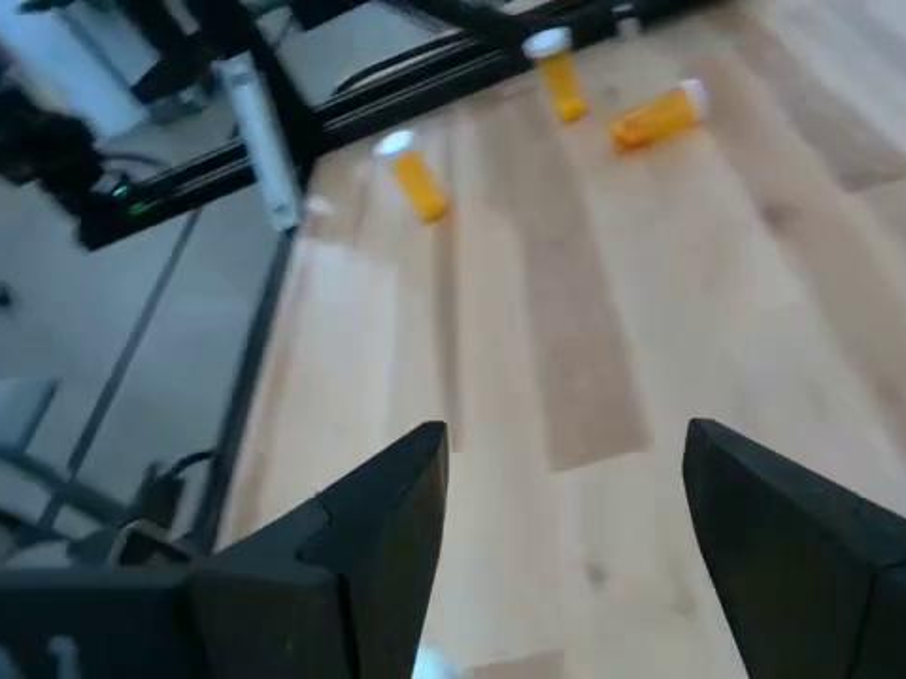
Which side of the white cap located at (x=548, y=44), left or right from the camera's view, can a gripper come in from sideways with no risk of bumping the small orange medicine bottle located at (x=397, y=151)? Right.
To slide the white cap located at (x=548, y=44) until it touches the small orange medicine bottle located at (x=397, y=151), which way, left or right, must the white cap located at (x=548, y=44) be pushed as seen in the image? Left.
